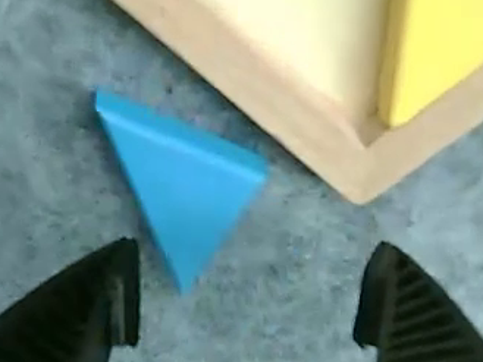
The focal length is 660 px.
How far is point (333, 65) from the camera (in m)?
0.109
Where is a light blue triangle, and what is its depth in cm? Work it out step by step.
Location: (184, 170)
Edges: (134, 192), (238, 145)
Span in pixels = √((238 - 134)² + (192 - 145)²) = 114 px
Real span ≈ 2.1 cm
Distance = focal length × real span / span in pixels = 660 × 2.1 / 114 = 12.2 cm
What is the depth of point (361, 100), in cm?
11.2
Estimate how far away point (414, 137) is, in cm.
11.2
